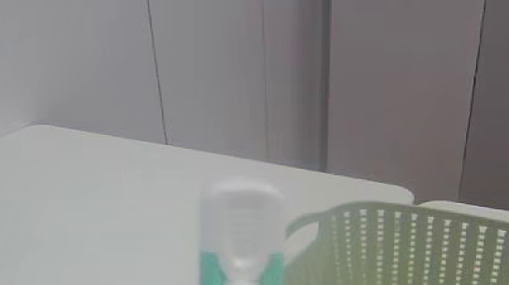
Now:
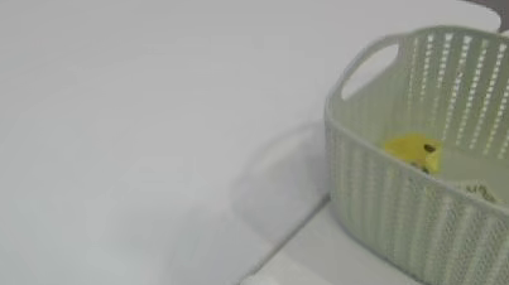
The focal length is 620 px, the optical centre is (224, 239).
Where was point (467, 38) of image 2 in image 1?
[381, 211]
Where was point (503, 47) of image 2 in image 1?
[414, 216]
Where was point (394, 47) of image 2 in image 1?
[314, 225]
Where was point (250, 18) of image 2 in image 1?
[181, 214]
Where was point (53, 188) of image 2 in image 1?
out of view
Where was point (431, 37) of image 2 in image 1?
[347, 213]
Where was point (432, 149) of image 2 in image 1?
out of view
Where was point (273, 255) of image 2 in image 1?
out of view
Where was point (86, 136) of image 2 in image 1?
out of view
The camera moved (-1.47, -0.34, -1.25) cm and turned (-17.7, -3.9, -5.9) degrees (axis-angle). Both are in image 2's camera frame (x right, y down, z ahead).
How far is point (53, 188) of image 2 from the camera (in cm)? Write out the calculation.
Match in image 1: out of view, so can't triangulate
Depth by eye ≈ 46.5 cm
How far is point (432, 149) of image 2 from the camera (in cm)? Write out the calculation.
Match in image 1: out of view, so can't triangulate
Depth by eye ≈ 41.9 cm
